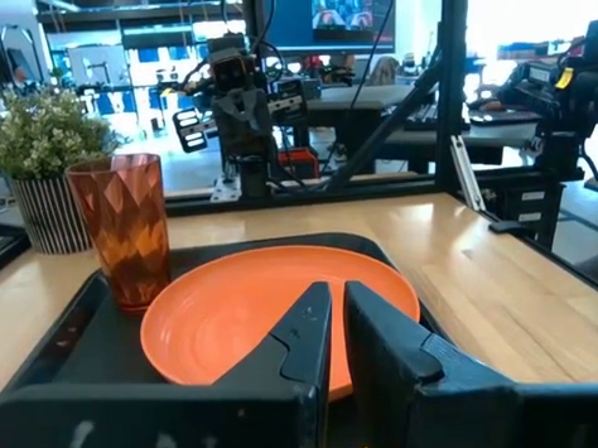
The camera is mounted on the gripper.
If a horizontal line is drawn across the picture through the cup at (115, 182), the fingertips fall below it.
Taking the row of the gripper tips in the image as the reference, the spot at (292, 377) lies below it.
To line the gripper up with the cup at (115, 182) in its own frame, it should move 19.5 centimeters left and 3.5 centimeters down.
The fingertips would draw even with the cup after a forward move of 29.1 centimeters.
